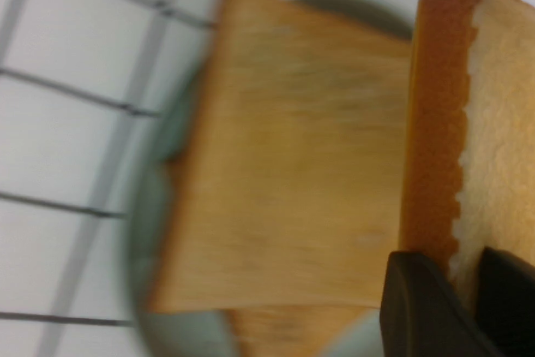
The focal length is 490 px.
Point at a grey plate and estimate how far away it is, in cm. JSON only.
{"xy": [185, 334], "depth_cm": 19.1}
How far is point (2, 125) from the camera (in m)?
0.16
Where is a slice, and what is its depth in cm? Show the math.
Pixel: (282, 238)
Opposite edges: (266, 305), (332, 14)
Size in pixels = sqrt((332 - 266)^2 + (305 - 14)^2) = 298 px
Physical size: about 10.3 cm
Depth = focal length * physical size / size in pixels = 490 * 10.3 / 298 = 16.9 cm
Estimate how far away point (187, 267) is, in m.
0.16
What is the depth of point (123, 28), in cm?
17.1
